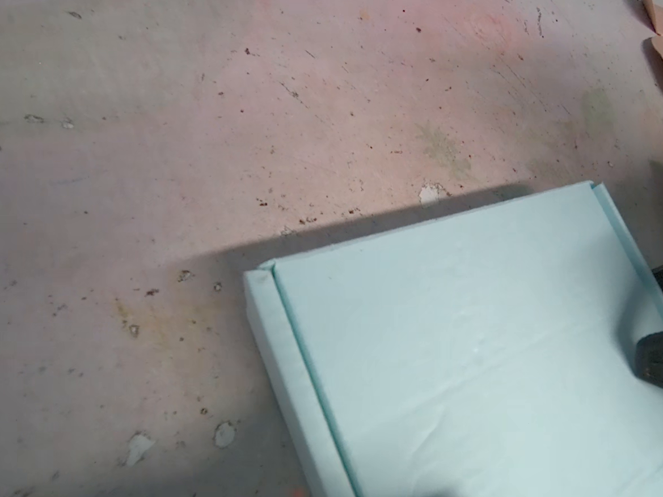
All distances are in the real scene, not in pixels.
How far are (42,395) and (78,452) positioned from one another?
0.019 m

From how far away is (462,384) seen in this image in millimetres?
104

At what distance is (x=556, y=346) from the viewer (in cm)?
11.7

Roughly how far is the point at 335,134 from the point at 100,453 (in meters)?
0.145

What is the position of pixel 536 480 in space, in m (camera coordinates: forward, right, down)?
(0.095, 0.060, 0.063)

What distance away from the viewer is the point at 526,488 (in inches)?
3.68

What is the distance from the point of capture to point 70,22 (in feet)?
0.602

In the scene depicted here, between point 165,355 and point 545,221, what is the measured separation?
14.3 centimetres

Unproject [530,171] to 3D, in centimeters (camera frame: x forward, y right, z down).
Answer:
(21.2, 11.5, -4.1)

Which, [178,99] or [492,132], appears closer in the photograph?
[178,99]

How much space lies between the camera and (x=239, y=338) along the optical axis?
13.9cm

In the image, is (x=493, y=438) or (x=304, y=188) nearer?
(x=493, y=438)

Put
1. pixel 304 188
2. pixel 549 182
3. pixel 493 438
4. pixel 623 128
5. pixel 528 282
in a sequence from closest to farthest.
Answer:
pixel 493 438 → pixel 528 282 → pixel 304 188 → pixel 549 182 → pixel 623 128

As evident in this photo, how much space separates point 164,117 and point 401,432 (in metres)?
0.145

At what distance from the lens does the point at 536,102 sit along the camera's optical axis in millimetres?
241

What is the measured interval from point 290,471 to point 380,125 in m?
0.152

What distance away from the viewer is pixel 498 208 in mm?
138

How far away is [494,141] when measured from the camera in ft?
0.706

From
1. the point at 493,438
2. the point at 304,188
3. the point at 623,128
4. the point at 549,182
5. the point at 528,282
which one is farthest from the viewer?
the point at 623,128

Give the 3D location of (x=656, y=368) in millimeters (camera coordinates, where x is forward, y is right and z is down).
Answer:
(112, 115, 38)

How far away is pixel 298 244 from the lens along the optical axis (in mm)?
160

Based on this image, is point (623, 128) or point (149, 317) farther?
point (623, 128)

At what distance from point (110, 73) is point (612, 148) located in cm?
28.2
